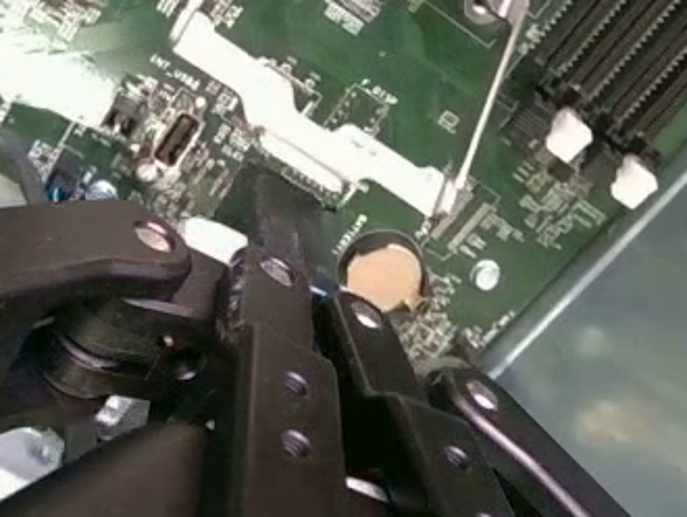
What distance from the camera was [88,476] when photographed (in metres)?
0.073

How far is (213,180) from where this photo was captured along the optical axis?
204mm

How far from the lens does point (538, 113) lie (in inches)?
7.53

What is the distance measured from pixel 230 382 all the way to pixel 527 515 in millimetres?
46

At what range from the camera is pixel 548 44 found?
0.198 metres

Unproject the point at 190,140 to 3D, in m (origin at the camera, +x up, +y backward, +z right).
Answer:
(0.027, -0.184, -0.035)

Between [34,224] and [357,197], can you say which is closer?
[34,224]

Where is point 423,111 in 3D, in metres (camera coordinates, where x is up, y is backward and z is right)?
(0.035, -0.204, 0.019)

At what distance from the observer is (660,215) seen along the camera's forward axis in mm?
216

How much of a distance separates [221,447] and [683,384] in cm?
19.0

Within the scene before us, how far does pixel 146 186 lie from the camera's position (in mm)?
202

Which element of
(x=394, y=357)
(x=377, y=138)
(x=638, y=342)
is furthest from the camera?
(x=638, y=342)

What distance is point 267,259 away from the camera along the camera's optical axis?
0.420 feet

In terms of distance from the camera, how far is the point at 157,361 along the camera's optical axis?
11.2 cm

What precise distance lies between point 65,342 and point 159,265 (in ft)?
0.053

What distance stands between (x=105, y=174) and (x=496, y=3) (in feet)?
0.329

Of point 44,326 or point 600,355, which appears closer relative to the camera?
point 44,326

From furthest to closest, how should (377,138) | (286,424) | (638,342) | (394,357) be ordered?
(638,342)
(377,138)
(394,357)
(286,424)

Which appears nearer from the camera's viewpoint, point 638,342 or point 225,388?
point 225,388

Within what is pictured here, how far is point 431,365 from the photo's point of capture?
237 mm

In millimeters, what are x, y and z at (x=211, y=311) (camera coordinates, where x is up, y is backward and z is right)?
(-8, -116, -19)

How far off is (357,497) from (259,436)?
0.018m

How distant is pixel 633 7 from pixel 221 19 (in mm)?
92
